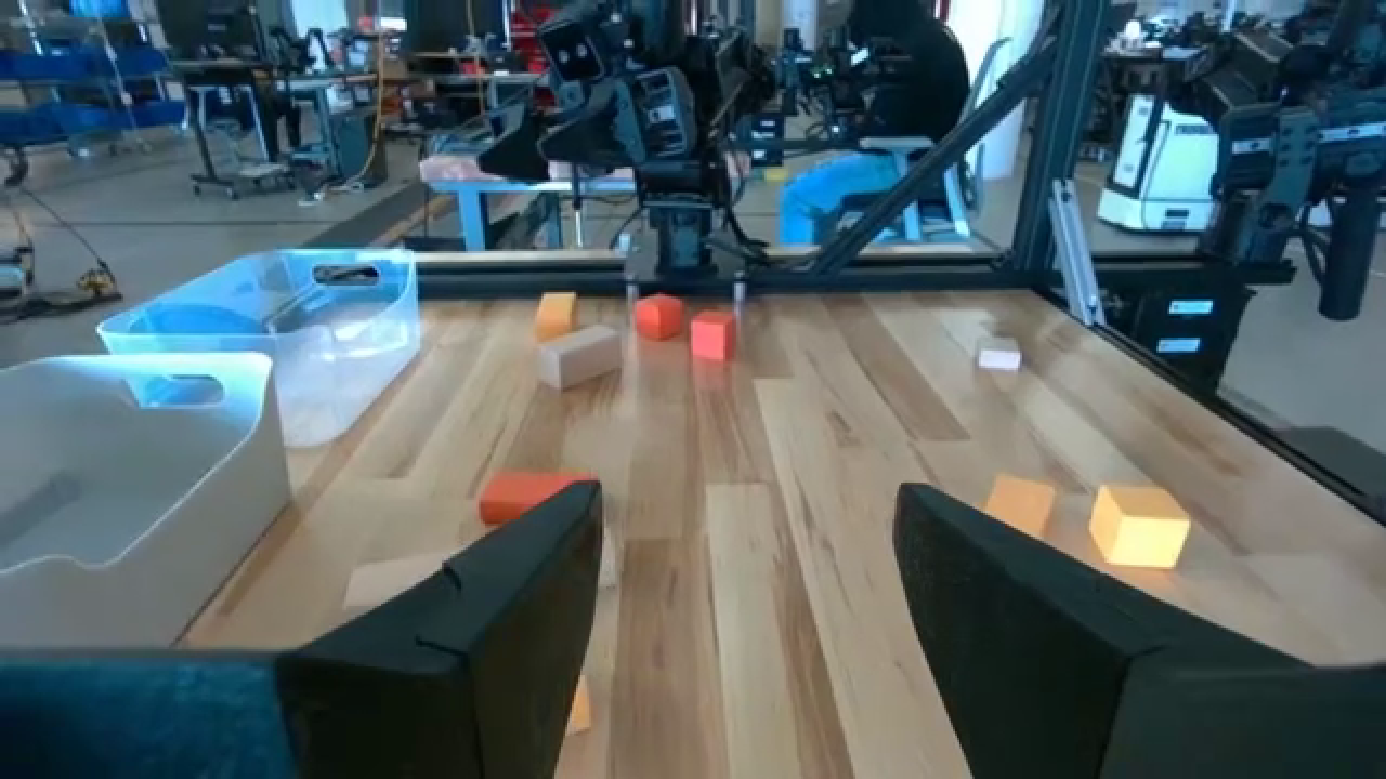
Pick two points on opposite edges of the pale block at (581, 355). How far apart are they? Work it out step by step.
Actual size ≈ 6.7 cm
Edge pixels: (537, 372), (620, 341)
Size in pixels = √((620 − 537)² + (372 − 341)²) = 89 px
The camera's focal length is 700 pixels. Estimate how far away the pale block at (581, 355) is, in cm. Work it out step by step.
Distance = focal length × actual size / size in pixels = 700 × 6.7 / 89 = 52.7 cm
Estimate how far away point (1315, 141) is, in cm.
63.3
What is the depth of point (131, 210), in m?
3.622
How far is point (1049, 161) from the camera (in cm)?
66.7
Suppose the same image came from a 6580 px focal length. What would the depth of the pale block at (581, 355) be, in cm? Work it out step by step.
Distance = focal length × actual size / size in pixels = 6580 × 6.7 / 89 = 495.3 cm
